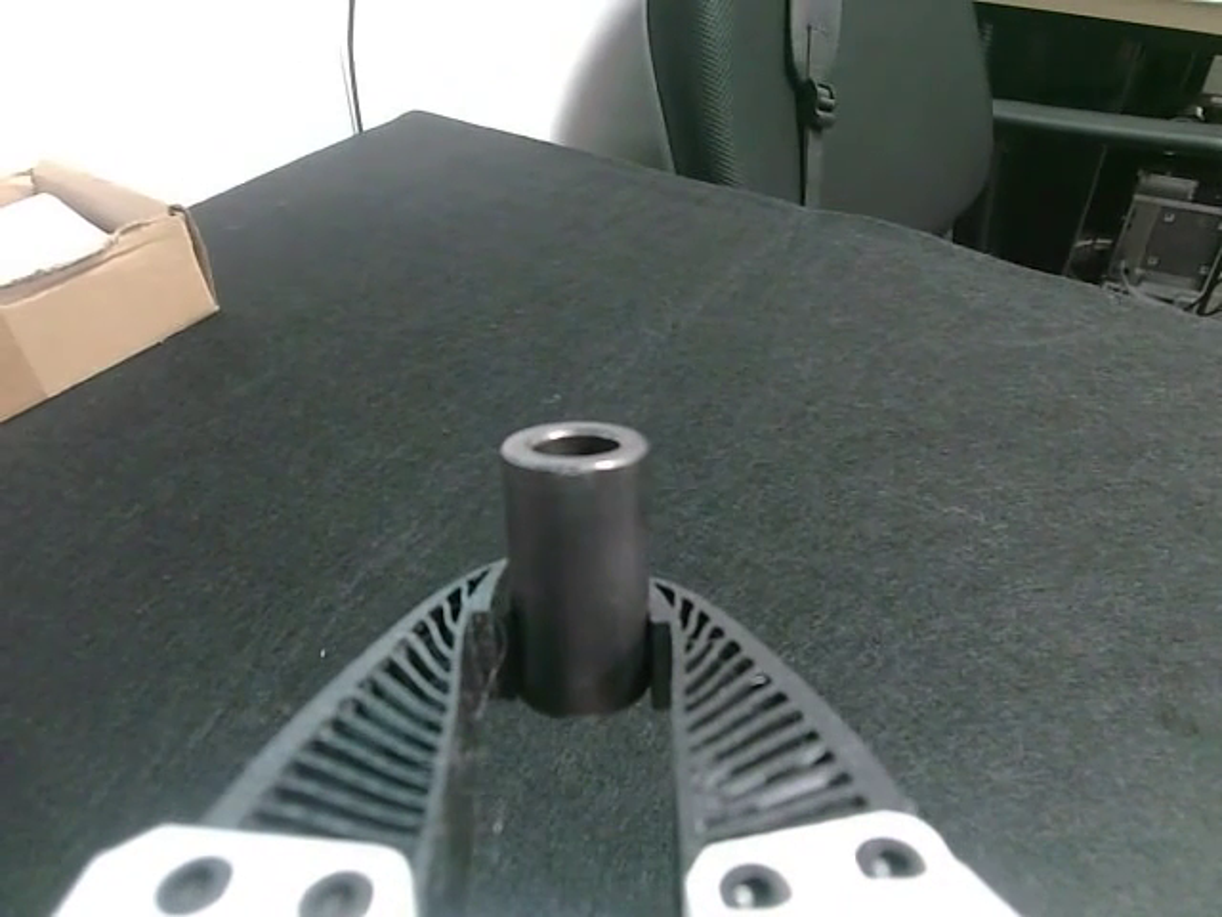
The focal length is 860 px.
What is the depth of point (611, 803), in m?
0.215
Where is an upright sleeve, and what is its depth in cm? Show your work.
Position in the image: (571, 535)
Endpoints: (506, 568), (648, 568)
Apparent size = 648 − 506 = 142 px
True size ≈ 2.0 cm
Depth = focal length × true size / apparent size = 860 × 2.0 / 142 = 12.1 cm
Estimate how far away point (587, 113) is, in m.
0.713
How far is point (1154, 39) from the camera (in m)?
0.804
